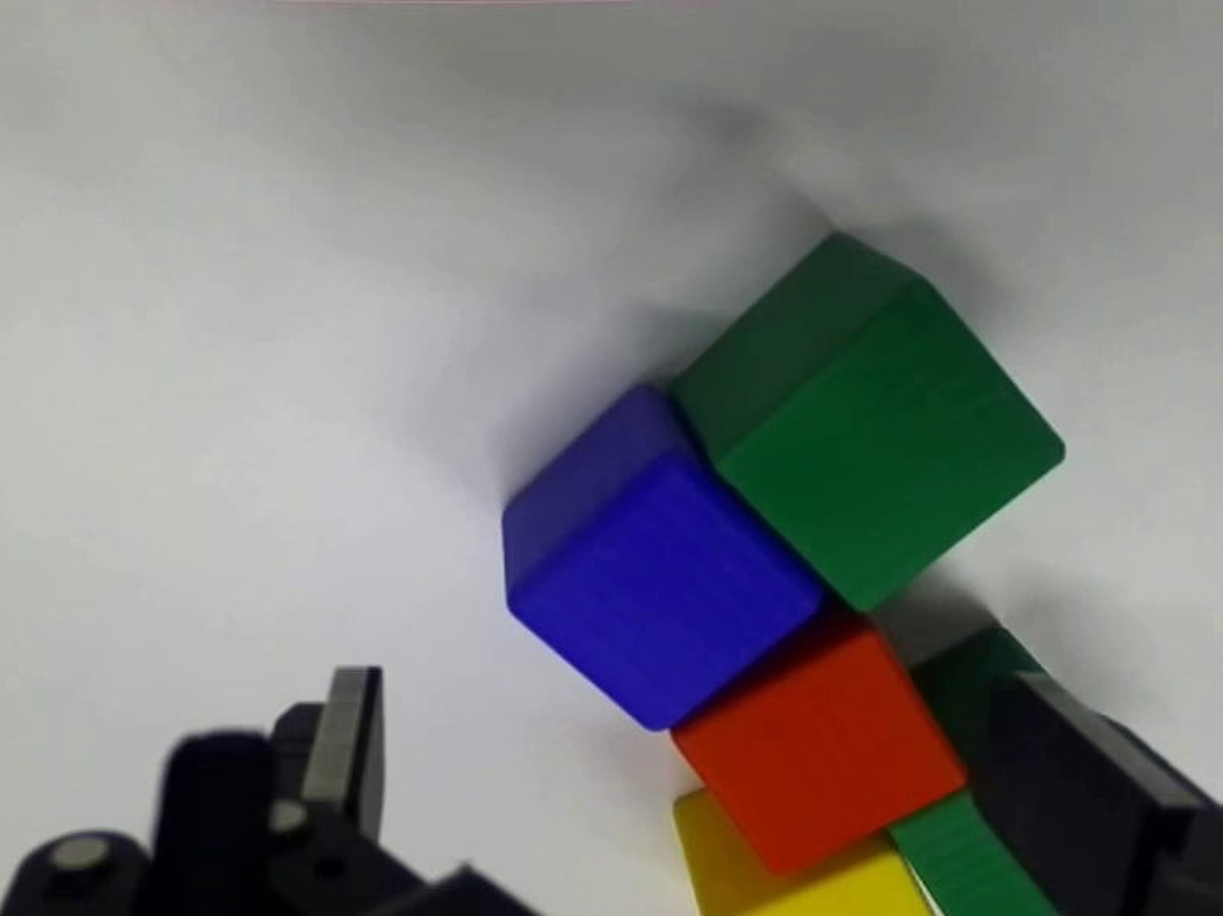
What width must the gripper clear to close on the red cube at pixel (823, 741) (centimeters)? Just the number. 5.0
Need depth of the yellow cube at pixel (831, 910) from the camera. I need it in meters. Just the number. 0.262
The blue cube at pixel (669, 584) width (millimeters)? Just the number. 64
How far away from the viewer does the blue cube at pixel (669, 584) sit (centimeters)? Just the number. 22.4
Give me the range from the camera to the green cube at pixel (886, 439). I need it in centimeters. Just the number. 20.9
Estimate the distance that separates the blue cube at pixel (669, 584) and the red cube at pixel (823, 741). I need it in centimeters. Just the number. 5.3
